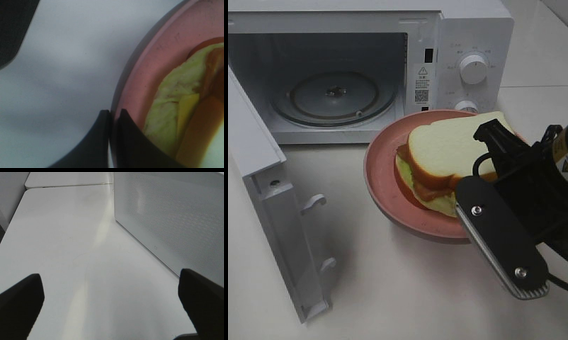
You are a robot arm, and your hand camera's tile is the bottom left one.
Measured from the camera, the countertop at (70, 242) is 51 cm away.
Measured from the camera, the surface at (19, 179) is 68 cm away.
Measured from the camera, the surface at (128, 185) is 43 cm away.
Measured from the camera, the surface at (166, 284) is 42 cm away.
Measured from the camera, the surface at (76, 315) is 38 cm away.
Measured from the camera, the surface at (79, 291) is 41 cm away.
